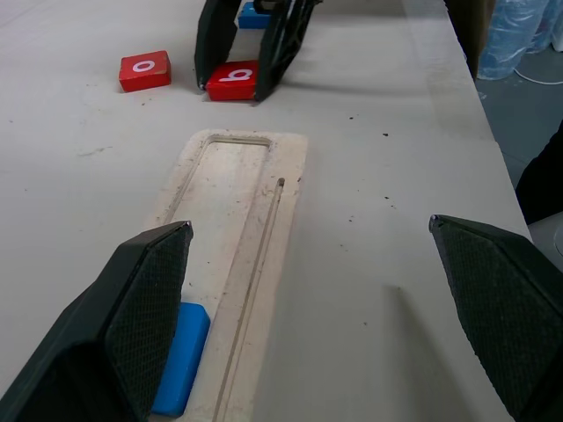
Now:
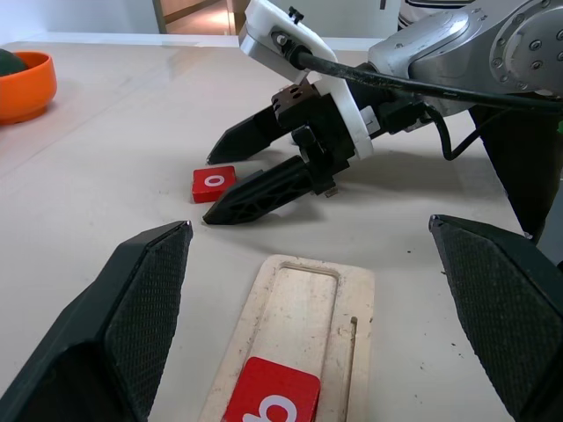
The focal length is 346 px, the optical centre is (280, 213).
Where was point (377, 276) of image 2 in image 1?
[314, 142]
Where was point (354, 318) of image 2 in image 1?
[281, 179]
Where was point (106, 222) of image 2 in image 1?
[27, 119]
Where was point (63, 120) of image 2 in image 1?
out of view
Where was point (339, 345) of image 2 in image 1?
[262, 205]
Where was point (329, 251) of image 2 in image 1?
[265, 123]
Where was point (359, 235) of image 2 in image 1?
[299, 106]
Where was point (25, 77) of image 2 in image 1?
out of view
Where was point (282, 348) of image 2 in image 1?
[205, 214]
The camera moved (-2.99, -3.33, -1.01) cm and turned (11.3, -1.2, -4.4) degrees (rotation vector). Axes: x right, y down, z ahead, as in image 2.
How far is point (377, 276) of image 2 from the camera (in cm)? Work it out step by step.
Same point in image 1: (314, 142)
Lens distortion: small
Corrected for the turn = (314, 142) rotated by (-11.3, 1.2, 4.4) degrees = (323, 214)
Disparity in y = 214 - 276 = -62 px
Pixels from centre = 214 - 213 = 1 px
Depth = (focal length * move down - pixels from centre * move ahead) / disparity = (346 * (-3.33) - 1 * (-1.01)) / (-62) = (-1152.18 - (-1.01)) / (-62) = -1151.17 / (-62) = 18.6 cm
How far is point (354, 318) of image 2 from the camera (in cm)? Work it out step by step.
Same point in image 1: (281, 179)
Lens distortion: small
Corrected for the turn = (281, 179) rotated by (-11.3, 1.2, 4.4) degrees = (288, 248)
Disparity in y = 248 - 318 = -70 px
Pixels from centre = 248 - 213 = 35 px
Depth = (focal length * move down - pixels from centre * move ahead) / disparity = (346 * (-3.33) - 35 * (-1.01)) / (-70) = (-1152.18 - (-35.35)) / (-70) = -1116.83 / (-70) = 16.0 cm
